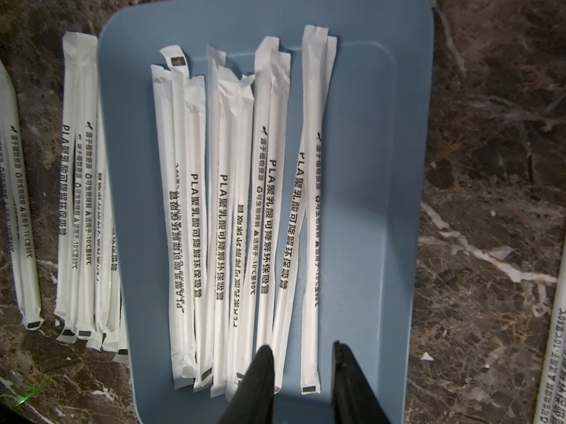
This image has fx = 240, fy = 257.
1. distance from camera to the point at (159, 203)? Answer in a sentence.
The depth is 18.3 cm.
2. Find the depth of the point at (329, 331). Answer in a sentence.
It's roughly 17.3 cm from the lens.
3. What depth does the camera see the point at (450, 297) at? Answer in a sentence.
It's roughly 15.2 cm from the lens.
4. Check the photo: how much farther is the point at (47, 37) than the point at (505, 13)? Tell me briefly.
Roughly 8.5 cm farther from the camera.
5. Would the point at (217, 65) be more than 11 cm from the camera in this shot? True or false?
true
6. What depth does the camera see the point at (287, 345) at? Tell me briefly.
18.3 cm or so.
